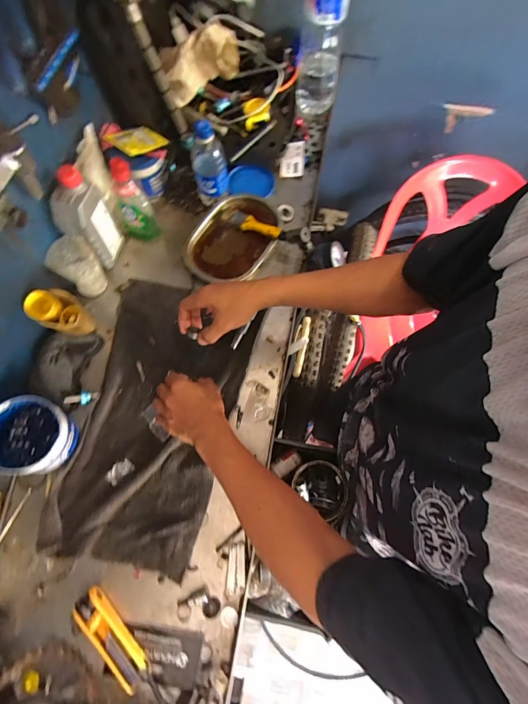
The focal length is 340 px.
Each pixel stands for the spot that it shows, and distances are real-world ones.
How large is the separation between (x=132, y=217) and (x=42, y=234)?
16.0cm

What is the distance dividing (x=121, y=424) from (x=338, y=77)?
0.92 m

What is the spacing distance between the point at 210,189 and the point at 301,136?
11.04 inches

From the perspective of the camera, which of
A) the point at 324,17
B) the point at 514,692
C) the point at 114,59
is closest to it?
the point at 514,692

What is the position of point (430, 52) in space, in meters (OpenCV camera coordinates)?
(0.385, -0.691, 0.779)

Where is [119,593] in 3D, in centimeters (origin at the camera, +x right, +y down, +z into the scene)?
(-21.1, 35.2, 49.2)

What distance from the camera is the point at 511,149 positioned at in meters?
0.99

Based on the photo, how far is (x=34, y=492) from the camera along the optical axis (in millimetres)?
531

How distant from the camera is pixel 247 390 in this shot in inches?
23.35

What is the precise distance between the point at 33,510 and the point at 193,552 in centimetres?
25.7

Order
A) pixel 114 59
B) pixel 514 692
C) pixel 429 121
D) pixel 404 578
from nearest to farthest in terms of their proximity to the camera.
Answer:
1. pixel 514 692
2. pixel 404 578
3. pixel 114 59
4. pixel 429 121

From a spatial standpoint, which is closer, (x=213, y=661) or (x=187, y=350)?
(x=213, y=661)

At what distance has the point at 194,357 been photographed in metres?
0.63

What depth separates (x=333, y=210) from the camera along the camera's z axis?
134.4 cm

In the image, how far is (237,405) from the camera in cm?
58.7

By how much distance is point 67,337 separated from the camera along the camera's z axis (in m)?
0.59

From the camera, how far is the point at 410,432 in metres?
0.31

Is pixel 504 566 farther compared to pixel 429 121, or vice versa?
pixel 429 121

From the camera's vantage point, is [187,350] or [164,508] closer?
[164,508]

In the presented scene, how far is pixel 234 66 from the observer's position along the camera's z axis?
764 millimetres

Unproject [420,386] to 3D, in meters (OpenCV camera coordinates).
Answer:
(0.141, 0.031, 0.306)

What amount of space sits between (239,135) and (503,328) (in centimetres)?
72.9

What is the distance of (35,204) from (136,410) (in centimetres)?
35.5
